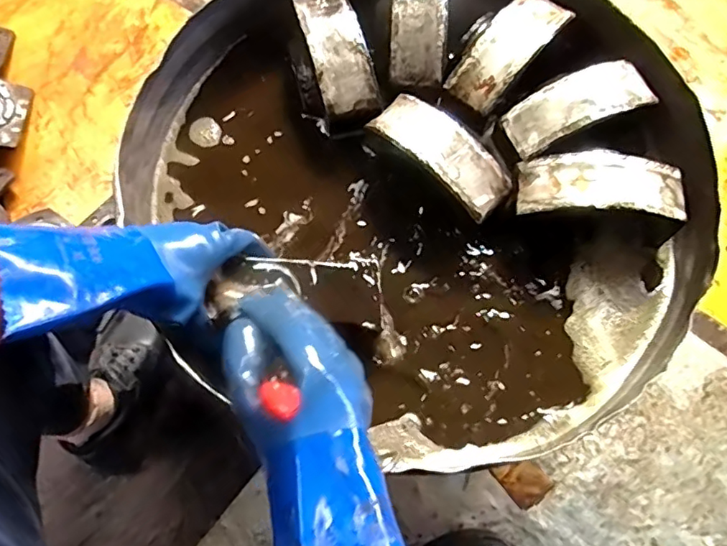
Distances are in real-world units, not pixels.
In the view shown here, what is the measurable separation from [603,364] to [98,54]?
1.143 metres

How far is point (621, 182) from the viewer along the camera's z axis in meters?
0.526

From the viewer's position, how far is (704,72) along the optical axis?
1.104 m

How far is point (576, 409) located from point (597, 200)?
20.4cm

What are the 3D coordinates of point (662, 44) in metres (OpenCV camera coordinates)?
(0.617, -0.472, 1.114)

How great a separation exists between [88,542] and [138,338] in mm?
304

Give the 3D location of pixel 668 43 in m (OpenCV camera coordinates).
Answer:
(0.631, -0.475, 1.117)

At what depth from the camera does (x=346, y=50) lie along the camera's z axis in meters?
0.583

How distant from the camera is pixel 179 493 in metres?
0.811

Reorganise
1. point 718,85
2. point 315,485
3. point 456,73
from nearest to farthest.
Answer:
point 315,485, point 456,73, point 718,85

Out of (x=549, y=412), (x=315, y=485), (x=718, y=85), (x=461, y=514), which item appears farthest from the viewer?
(x=718, y=85)

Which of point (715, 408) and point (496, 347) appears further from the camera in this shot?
point (715, 408)

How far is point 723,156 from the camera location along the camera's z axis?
1042 millimetres

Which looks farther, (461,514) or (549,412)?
(461,514)

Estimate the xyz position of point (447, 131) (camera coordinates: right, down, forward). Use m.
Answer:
(0.087, -0.146, 0.556)

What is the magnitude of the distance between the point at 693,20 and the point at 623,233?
854mm

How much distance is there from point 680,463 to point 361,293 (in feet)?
2.028

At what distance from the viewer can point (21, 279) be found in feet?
1.176

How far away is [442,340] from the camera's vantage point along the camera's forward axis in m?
0.558

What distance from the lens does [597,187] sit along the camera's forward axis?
525 millimetres

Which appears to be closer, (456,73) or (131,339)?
(456,73)

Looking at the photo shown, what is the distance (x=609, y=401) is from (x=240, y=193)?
0.440 m

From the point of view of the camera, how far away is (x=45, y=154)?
40.44 inches
